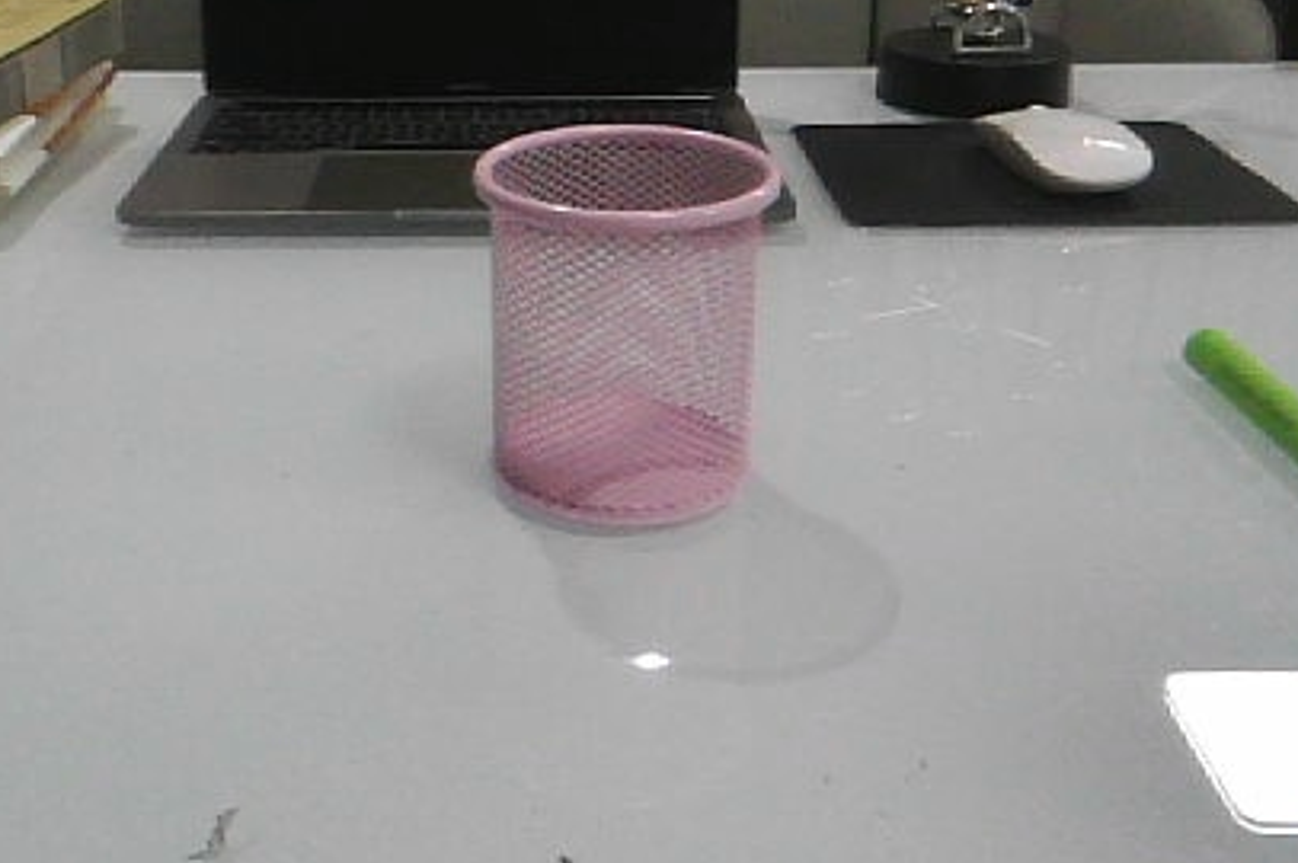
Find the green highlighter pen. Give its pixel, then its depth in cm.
(1219, 362), 53.5 cm
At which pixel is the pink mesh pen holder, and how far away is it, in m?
(625, 257), 0.427 m
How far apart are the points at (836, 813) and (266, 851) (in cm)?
12.7
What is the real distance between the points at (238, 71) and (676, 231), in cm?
52.0
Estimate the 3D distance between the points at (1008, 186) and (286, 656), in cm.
47.2
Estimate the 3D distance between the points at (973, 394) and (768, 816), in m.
0.238
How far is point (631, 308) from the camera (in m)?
0.432
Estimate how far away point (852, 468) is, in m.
0.502
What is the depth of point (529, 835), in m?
0.347
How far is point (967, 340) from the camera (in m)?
0.592
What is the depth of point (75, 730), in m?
0.383
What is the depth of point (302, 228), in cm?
69.7
